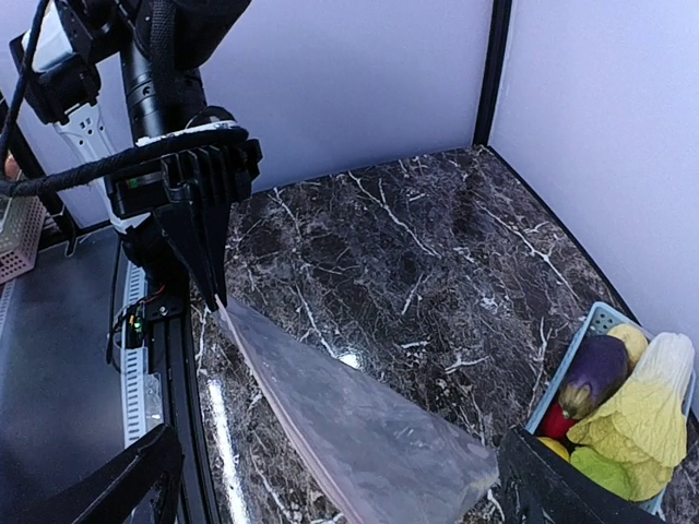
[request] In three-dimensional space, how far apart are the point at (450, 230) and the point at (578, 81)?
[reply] Somewhere around 380 millimeters.
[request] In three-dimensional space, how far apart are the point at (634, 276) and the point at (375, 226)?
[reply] Somewhere around 492 millimeters.
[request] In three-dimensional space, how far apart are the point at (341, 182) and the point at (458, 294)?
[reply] Somewhere around 339 millimeters.
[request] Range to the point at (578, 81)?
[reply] The camera is 529 millimeters from the point at (578, 81).
